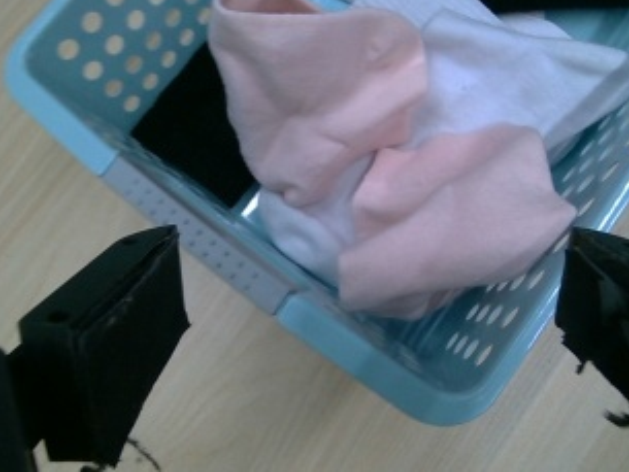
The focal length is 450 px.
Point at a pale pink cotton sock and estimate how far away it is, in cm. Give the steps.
Position in the image: (322, 71)
Opposite edges: (220, 74), (409, 128)
Apparent span = sqrt((409 - 220)^2 + (128 - 74)^2) = 197 px
Physical span ≈ 8.4 cm
Distance from the camera = focal length * physical span / apparent span = 450 * 8.4 / 197 = 19.2 cm
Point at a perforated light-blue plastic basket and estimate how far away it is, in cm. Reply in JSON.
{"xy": [112, 38], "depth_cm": 19.8}
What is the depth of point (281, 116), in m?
0.193
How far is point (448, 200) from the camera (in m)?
0.151
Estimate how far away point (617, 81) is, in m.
0.188
